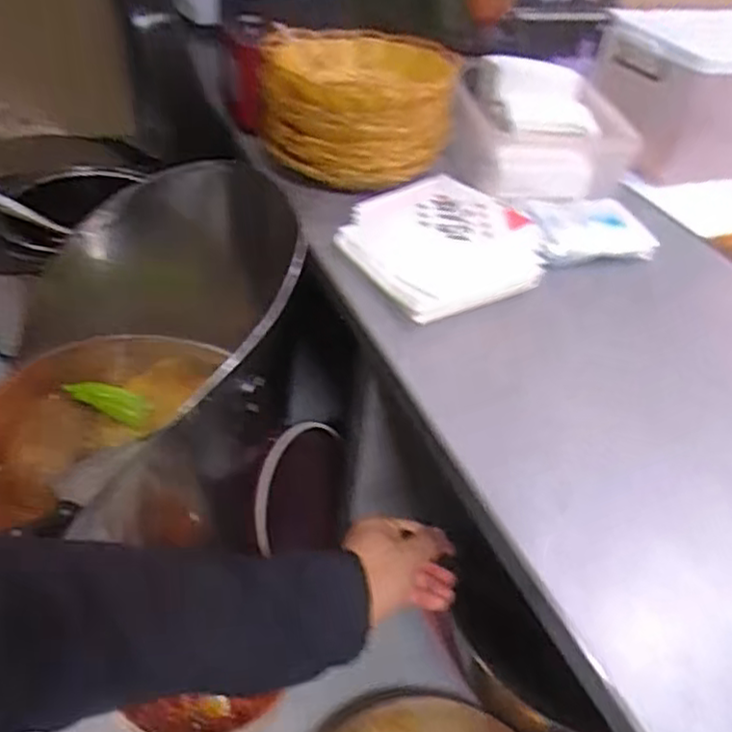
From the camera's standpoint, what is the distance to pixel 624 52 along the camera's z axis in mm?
1284

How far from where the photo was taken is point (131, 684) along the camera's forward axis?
40.6 cm

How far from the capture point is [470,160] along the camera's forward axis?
0.734m

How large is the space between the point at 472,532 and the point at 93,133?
76.3 cm

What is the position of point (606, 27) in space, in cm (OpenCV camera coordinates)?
(41.3, -58.2, 122.3)

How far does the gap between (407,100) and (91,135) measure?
0.579 metres

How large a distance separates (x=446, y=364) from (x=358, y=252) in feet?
0.491

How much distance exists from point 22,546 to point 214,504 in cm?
33.4

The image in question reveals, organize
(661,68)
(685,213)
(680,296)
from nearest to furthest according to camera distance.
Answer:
(680,296) → (661,68) → (685,213)

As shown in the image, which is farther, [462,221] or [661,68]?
[661,68]

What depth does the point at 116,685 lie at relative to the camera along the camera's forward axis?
1.313ft

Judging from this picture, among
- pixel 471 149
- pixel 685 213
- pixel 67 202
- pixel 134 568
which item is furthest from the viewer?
pixel 685 213

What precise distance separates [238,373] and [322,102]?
0.796ft

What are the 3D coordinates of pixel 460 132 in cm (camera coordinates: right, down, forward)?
(9.2, -22.8, 69.3)

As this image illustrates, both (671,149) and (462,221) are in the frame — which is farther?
(671,149)

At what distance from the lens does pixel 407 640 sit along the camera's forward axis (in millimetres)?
701

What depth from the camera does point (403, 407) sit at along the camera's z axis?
0.569m

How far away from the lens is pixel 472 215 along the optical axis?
0.657 metres

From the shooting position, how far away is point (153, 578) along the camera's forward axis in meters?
0.412

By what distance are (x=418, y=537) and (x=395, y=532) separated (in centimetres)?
2.4

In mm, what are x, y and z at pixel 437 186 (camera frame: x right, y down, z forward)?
(73, -183, 724)

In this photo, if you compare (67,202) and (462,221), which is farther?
(67,202)

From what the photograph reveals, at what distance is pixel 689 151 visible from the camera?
1.467 meters
